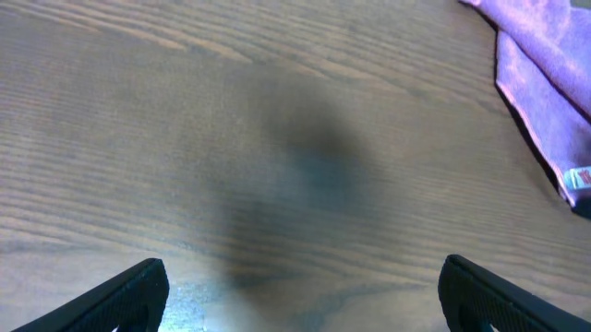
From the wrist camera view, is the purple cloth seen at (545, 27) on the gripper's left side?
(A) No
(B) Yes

A

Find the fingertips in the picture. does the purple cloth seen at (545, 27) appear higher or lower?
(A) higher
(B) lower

A

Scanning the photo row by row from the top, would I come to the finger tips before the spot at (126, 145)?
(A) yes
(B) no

B

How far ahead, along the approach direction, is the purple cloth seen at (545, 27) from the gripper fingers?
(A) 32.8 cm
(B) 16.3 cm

A

